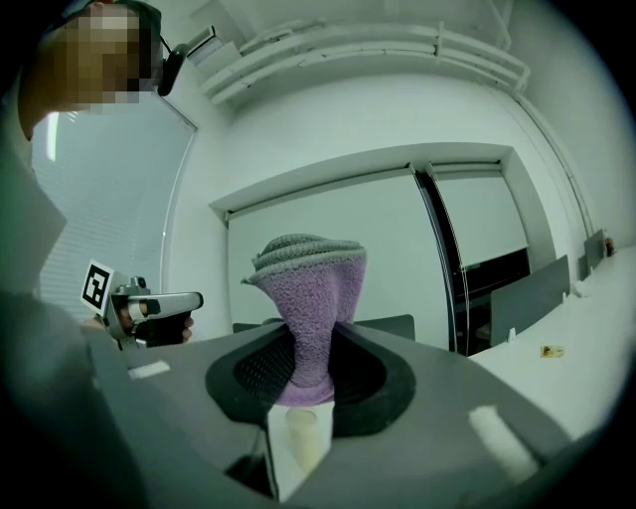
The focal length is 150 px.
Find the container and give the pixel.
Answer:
(303,438)

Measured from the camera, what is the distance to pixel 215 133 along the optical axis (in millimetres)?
950

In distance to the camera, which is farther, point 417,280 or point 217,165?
point 217,165

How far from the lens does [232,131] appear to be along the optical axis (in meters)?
1.05

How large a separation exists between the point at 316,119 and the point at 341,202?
0.60 m

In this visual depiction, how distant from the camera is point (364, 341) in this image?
0.243 feet

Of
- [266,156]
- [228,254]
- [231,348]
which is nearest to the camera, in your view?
[231,348]

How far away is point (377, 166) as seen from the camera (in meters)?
0.77

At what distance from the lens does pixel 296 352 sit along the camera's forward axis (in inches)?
3.68

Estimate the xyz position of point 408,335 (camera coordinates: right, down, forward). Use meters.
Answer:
(0.341, 0.309, 0.460)

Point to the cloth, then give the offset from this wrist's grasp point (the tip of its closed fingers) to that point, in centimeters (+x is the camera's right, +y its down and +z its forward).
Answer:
[309, 297], offset (0.3, -2.5, -1.8)

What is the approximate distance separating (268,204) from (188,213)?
1.712ft

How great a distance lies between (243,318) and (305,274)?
0.98 meters

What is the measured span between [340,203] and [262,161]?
0.56 m

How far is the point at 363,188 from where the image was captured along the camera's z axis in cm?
79.6

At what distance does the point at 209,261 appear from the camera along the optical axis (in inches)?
33.88

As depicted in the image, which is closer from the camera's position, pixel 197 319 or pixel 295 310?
pixel 295 310

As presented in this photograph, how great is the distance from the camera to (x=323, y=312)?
9.1cm

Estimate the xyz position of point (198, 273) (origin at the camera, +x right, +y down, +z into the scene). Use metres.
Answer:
(-0.717, 0.136, 0.770)
